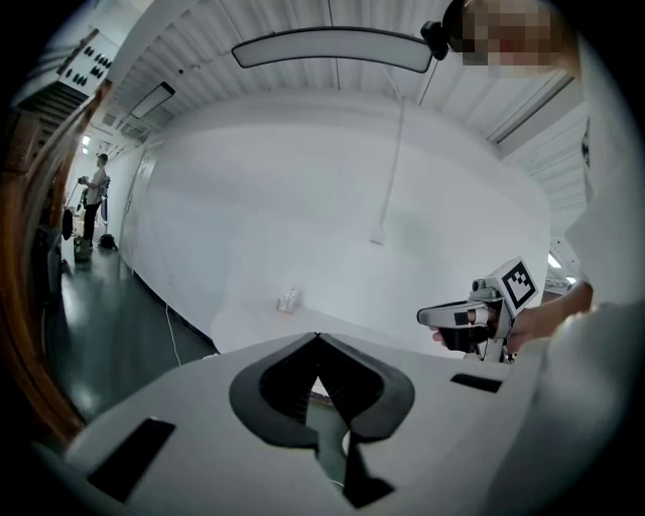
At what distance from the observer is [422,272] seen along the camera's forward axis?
879 mm

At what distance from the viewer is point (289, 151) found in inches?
39.30

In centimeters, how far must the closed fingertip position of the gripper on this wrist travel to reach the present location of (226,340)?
55.8

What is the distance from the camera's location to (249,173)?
1.051m

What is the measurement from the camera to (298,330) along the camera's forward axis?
704mm

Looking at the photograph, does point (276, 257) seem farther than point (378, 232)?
Yes

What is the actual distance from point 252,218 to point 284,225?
0.271 m

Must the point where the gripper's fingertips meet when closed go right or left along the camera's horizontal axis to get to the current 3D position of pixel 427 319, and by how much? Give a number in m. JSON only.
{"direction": "right", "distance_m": 0.161}

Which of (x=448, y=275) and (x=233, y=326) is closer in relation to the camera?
(x=233, y=326)

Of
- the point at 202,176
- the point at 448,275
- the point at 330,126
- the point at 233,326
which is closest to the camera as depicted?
the point at 233,326

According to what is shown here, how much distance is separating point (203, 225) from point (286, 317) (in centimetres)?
111.2

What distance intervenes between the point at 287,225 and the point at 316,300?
54.6 cm

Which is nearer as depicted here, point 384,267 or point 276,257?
point 384,267

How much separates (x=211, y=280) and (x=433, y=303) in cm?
171.4

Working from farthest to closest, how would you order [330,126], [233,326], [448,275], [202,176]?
[202,176] > [330,126] > [448,275] > [233,326]

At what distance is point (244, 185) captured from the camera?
3.470 ft

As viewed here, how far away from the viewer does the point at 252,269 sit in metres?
1.052

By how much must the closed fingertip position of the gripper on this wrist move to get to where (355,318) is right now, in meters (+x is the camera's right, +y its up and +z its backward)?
(0.212, -0.342, -0.837)

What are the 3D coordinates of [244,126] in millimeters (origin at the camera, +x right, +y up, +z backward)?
(-722, 1241, -1062)

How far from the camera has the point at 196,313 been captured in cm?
116.3

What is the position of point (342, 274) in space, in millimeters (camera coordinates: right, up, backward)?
(130, -101, -957)

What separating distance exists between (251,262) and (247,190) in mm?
558

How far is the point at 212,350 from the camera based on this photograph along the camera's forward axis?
3.567ft

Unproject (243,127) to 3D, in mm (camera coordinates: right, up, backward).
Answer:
(-731, 1231, -1063)

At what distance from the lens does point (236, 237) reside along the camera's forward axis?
1.071 m

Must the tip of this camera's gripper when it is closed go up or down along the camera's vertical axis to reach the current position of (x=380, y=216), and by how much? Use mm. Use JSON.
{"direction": "up", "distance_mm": 326}

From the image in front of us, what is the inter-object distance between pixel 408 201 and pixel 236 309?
3.935 ft
